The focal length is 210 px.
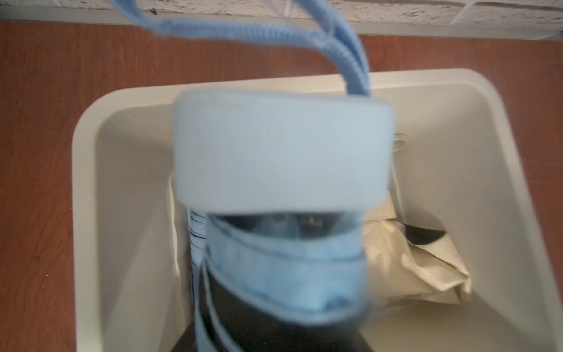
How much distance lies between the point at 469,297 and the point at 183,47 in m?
0.406

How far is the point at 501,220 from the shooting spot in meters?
0.156

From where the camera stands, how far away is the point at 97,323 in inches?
4.11

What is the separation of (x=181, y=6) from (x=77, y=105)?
191 millimetres

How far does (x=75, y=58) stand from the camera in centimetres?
25.8

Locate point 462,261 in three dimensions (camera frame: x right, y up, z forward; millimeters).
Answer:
(151, -67, 180)

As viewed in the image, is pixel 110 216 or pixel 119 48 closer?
pixel 110 216

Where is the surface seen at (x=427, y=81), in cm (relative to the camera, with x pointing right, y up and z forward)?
(10.9, 6.6, 16.2)

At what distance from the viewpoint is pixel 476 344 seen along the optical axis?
0.534 feet

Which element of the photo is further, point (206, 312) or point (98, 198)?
point (98, 198)

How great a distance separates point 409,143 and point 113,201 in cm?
26.2

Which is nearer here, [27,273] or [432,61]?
[27,273]

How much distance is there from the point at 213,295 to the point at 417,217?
0.224 meters

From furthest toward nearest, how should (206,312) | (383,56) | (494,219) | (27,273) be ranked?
1. (383,56)
2. (27,273)
3. (494,219)
4. (206,312)

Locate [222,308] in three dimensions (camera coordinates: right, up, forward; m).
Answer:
(-0.018, -0.037, 0.061)

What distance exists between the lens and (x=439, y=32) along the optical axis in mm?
393

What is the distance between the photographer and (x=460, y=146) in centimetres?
17.6

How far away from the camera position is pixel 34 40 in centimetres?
25.3

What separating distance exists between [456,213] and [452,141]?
0.057m

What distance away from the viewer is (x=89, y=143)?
11.6cm

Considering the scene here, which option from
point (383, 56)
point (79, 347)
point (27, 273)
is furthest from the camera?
point (383, 56)

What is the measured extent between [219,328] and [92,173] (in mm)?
114

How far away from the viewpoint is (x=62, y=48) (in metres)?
0.258
